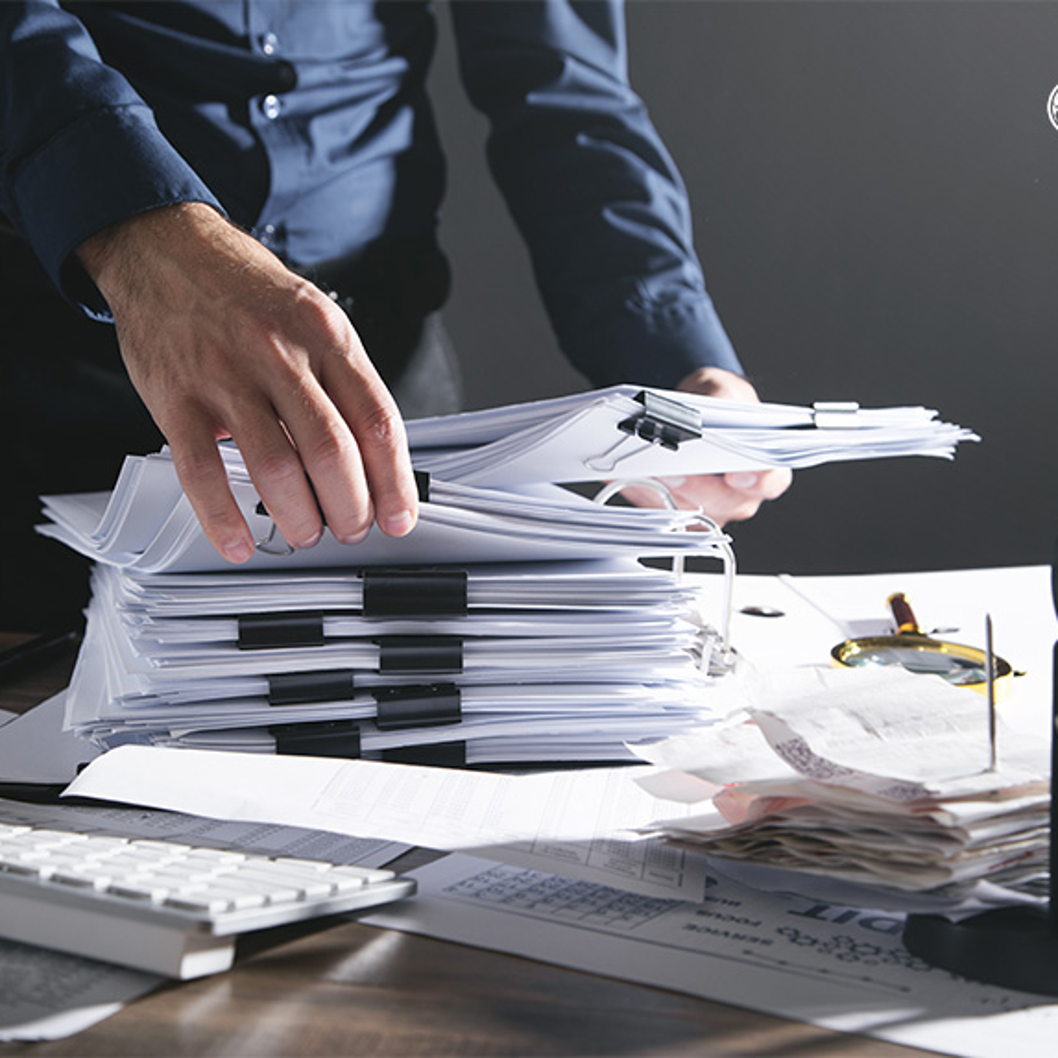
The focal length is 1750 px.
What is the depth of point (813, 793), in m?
0.594
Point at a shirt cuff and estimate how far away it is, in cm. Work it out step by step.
Position in the image: (96, 191)
Edge pixels: (34, 250), (159, 132)
Size in pixels = √((159 - 34)² + (250 - 132)²) = 172 px
Physical size ≈ 8.2 cm
Depth = focal length · physical size / size in pixels = 1750 · 8.2 / 172 = 83.4 cm
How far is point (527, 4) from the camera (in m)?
1.379
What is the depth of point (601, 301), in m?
1.285
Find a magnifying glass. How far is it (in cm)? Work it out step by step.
Position in the image: (920, 652)
Edge pixels: (846, 639), (1012, 671)
Size in pixels = √((1012 - 846)² + (671 - 639)²) = 169 px
Physical size ≈ 8.5 cm
Depth = focal length · physical size / size in pixels = 1750 · 8.5 / 169 = 88.0 cm
